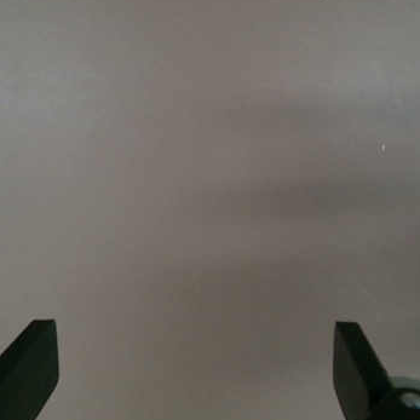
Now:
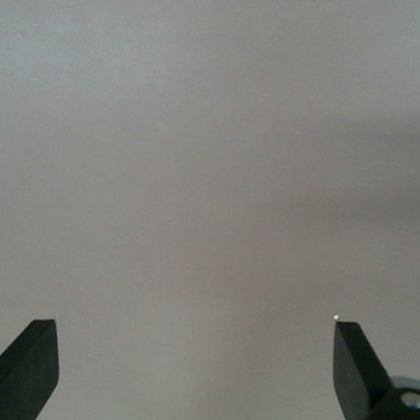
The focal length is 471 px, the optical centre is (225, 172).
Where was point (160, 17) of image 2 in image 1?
[62, 131]
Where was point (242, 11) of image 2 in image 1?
[162, 123]
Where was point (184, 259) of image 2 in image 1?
[101, 409]
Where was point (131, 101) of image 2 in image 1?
[28, 229]
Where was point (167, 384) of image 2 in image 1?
out of view
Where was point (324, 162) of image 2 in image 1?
[261, 288]
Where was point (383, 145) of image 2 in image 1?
[324, 266]
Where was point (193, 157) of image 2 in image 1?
[107, 292]
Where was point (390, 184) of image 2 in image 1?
[333, 307]
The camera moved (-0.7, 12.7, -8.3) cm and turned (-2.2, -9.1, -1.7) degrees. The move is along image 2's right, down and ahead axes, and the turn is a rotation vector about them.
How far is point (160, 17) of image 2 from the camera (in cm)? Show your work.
Match in image 1: (62, 131)
Lens distortion: small
With the camera's turn undone = (62, 131) rotated by (2.2, 9.1, 1.7) degrees = (143, 111)
Shift in y = 111 − 17 = 94 px
Pixels from centre = 111 − 172 = -61 px
Depth = (focal length × move down − pixels from centre × move ahead) / shift = (471 × 12.7 − (-61) × (-8.3)) / 94 = (5981.7 − 506.3) / 94 = 5475.4 / 94 = 58.2 cm
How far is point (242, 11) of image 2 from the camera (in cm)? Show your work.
Match in image 1: (162, 123)
Lens distortion: small
With the camera's turn undone = (162, 123) rotated by (2.2, 9.1, 1.7) degrees = (239, 104)
Shift in y = 104 − 11 = 93 px
Pixels from centre = 104 − 172 = -68 px
Depth = (focal length × move down − pixels from centre × move ahead) / shift = (471 × 12.7 − (-68) × (-8.3)) / 93 = (5981.7 − 564.4) / 93 = 5417.3 / 93 = 58.3 cm
